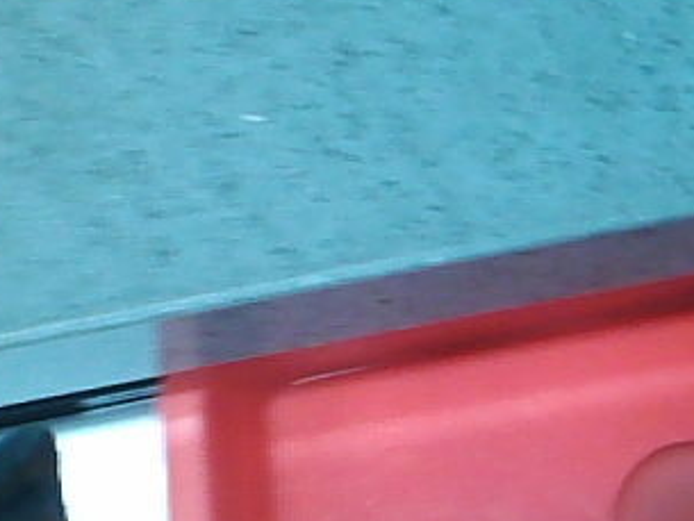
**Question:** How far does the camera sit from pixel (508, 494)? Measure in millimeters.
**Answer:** 323 millimeters

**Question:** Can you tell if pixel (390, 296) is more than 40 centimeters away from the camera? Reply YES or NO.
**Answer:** NO

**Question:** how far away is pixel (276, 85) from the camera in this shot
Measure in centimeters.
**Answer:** 28.0 centimeters

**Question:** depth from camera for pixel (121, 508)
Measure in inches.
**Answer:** 13.8 inches

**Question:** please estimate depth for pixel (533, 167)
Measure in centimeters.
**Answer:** 25.8 centimeters

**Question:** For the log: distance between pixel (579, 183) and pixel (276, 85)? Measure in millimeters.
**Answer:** 80 millimeters

